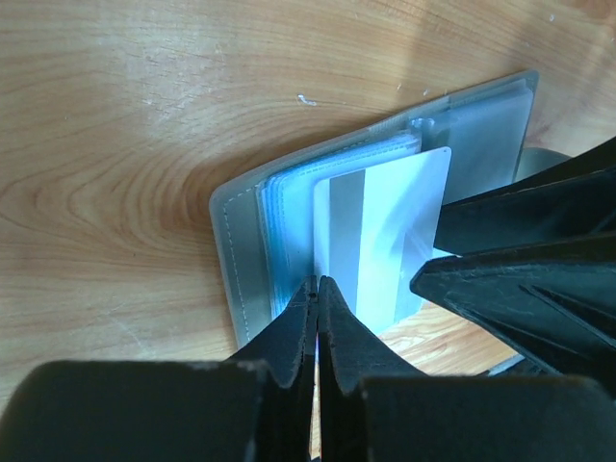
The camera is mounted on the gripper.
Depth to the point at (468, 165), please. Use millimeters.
163 mm
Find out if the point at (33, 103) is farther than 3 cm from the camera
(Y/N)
Y
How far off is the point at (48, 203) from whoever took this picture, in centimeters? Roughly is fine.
10 cm
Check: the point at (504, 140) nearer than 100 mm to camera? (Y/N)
N
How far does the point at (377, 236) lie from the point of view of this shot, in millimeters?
150 mm
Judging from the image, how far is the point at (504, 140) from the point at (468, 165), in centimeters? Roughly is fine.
2 cm
